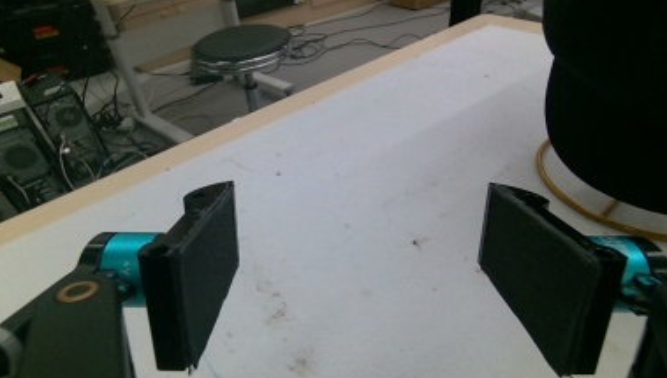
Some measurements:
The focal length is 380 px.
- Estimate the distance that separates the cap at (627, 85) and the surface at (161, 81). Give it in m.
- 2.37 meters
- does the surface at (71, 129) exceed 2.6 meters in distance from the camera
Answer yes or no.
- no
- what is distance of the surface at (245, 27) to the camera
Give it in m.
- 1.29 meters
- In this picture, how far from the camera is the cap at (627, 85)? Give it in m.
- 0.24 meters
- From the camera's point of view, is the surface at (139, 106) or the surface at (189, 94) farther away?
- the surface at (189, 94)
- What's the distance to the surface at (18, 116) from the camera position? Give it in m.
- 1.19 meters
